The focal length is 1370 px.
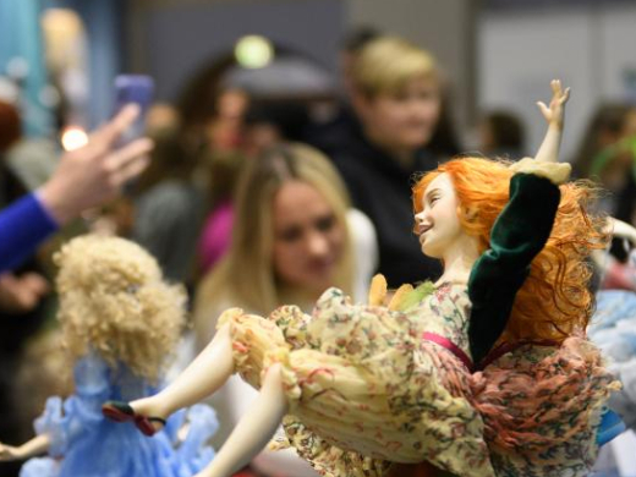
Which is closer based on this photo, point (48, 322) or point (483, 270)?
point (483, 270)

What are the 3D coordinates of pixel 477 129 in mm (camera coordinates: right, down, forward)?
(773, -531, 6676)

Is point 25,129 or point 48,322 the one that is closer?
point 48,322

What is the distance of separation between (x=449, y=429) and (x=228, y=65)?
286 inches

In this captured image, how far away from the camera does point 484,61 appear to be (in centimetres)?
731

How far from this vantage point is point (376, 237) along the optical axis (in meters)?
2.82

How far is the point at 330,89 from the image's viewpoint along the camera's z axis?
7.84 metres

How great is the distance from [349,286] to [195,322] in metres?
0.28

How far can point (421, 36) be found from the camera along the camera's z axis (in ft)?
24.5

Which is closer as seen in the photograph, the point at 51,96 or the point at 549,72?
the point at 51,96

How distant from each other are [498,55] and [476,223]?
20.6 feet

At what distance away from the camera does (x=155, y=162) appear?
412 centimetres

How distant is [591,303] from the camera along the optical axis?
3.78 feet

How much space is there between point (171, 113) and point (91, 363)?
15.5 feet

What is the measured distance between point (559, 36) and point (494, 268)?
630cm

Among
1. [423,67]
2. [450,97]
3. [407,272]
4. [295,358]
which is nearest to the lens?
[295,358]

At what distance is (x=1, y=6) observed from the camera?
201 inches

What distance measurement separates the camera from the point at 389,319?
3.23ft

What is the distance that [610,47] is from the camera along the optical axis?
700cm

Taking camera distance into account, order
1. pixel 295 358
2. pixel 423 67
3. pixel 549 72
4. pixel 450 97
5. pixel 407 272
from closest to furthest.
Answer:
pixel 295 358, pixel 407 272, pixel 423 67, pixel 450 97, pixel 549 72

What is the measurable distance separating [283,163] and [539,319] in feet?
4.85

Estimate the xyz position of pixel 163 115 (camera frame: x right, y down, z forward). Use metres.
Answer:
(-0.68, -0.54, 5.99)

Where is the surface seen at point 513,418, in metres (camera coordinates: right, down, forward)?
(0.15, 0.14, 1.04)
